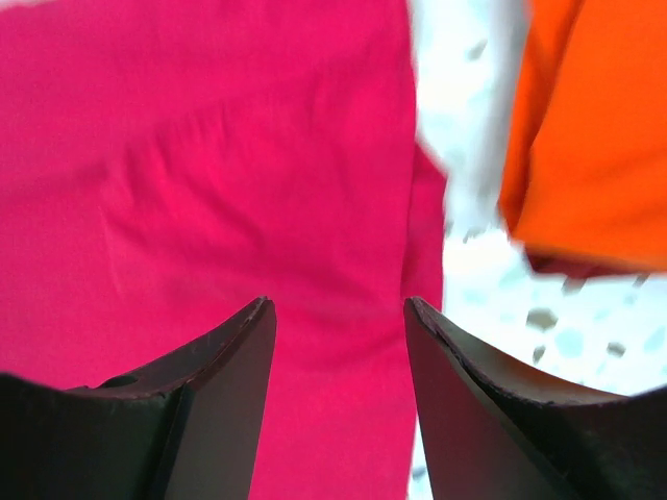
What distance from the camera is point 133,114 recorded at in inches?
9.95

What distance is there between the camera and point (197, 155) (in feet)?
0.838

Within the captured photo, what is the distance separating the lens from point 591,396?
0.131 feet

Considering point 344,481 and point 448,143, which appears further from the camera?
point 344,481

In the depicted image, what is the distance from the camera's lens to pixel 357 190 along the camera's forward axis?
0.257 meters

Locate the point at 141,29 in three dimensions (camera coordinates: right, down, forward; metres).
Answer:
(-0.119, -0.134, 0.240)

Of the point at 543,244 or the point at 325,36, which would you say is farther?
the point at 325,36

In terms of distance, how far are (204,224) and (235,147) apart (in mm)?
54

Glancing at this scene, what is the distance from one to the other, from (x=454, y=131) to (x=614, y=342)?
184 millimetres

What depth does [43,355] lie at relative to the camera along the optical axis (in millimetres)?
304

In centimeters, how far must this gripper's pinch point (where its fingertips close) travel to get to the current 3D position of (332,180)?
12.5

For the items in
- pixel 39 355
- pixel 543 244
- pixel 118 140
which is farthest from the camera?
pixel 39 355

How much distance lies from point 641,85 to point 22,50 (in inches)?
13.40

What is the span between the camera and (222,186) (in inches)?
10.24

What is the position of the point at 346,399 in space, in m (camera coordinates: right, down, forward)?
(0.003, 0.105, 0.300)

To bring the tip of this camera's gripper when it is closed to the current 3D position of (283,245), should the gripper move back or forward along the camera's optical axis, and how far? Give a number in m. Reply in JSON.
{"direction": "forward", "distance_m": 0.116}

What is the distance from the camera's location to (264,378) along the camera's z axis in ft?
0.421

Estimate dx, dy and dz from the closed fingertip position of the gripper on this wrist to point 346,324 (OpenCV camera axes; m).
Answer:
(0.005, 0.029, 0.131)

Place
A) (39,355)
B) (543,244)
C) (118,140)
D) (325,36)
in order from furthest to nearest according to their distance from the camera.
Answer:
(39,355)
(118,140)
(325,36)
(543,244)

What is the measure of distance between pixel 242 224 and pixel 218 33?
114 mm

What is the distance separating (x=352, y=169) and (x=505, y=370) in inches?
7.52

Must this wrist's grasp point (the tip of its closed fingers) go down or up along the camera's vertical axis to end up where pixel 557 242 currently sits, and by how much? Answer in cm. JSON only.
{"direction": "up", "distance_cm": 2.5}

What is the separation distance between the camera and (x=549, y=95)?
0.199 meters

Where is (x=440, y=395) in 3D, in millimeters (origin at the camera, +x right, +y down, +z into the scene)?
(23, 32, 95)

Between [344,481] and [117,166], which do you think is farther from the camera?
[344,481]

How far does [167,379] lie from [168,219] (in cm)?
21.2

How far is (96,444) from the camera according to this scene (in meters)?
0.047
